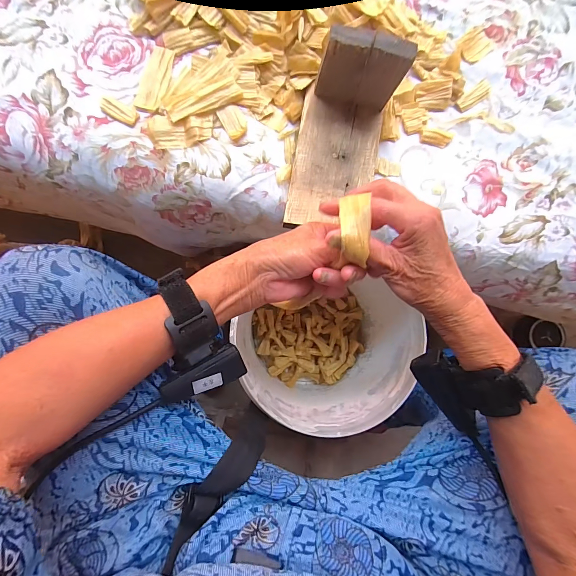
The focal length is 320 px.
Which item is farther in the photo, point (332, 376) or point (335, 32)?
point (332, 376)

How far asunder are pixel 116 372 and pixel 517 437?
0.29m

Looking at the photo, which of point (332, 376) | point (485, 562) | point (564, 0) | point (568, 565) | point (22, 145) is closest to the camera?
point (568, 565)

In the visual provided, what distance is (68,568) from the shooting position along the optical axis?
0.24m

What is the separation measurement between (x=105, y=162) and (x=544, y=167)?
476 mm

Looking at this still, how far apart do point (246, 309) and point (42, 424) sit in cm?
15.3

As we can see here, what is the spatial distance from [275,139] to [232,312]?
0.19m

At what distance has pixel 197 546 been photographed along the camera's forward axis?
25.4cm

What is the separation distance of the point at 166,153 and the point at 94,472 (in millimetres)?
295

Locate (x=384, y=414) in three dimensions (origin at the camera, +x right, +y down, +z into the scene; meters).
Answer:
(0.128, 0.168, 0.430)

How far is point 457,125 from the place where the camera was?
36.2 centimetres

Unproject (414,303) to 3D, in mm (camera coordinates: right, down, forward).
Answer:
(100, 13, 254)

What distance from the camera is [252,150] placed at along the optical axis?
0.34 metres

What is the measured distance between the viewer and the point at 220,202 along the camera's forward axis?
1.147 ft

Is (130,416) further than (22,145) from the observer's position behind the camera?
No

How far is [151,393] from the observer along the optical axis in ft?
0.91

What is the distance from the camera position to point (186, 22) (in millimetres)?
339

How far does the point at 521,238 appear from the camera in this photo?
354 mm

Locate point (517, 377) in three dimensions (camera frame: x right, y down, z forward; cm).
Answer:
(15.9, 6.2, 22.3)

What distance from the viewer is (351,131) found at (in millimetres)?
341

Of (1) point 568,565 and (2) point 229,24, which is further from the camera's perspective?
(2) point 229,24

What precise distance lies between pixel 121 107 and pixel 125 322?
239 millimetres

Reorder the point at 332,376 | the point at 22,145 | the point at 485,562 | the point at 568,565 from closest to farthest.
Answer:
the point at 568,565 < the point at 485,562 < the point at 22,145 < the point at 332,376
